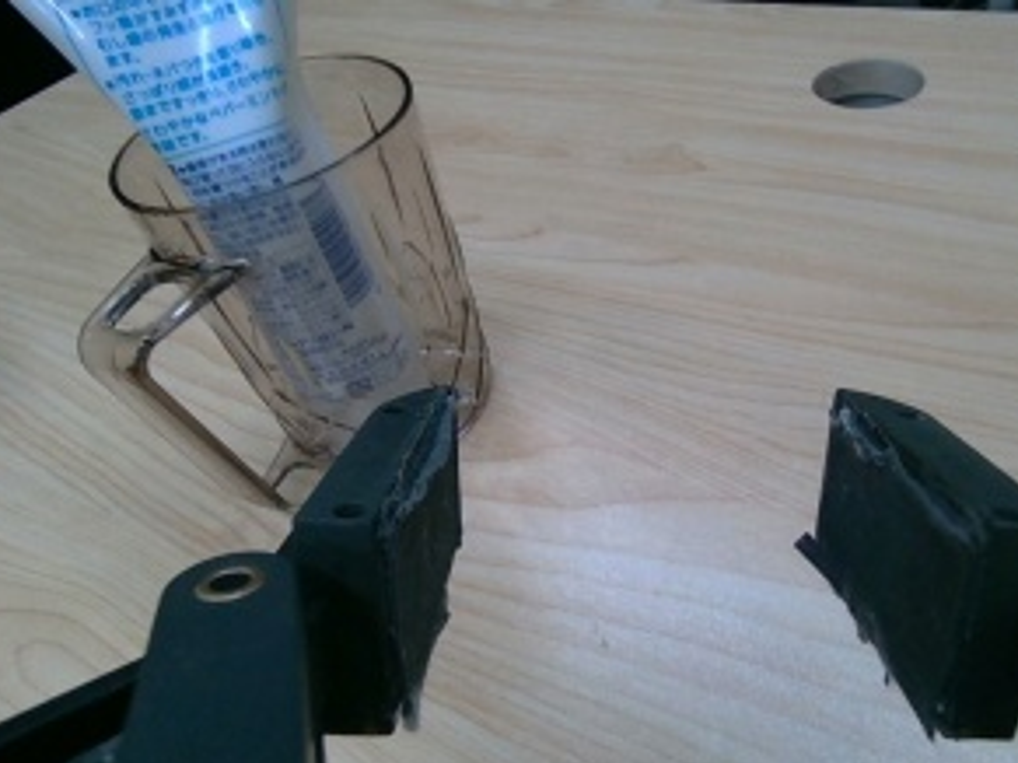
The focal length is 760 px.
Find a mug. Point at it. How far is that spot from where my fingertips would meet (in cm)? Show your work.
Where the fingertips would meet: at (639, 464), depth: about 11.2 cm
Mug: at (341, 341), depth: about 19.8 cm
Forward = object depth - fingertip depth = 19.8 - 11.2 = 8.6 cm
Right of the fingertips: about -7.1 cm
Down from the fingertips: about -2.7 cm
Distance = sqrt(forward^2 + right^2 + down^2) = sqrt(8.6^2 + (-7.1)^2 + (-2.7)^2) = 11.5 cm
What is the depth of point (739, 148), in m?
0.33
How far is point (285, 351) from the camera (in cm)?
19.7
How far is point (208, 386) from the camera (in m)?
0.28
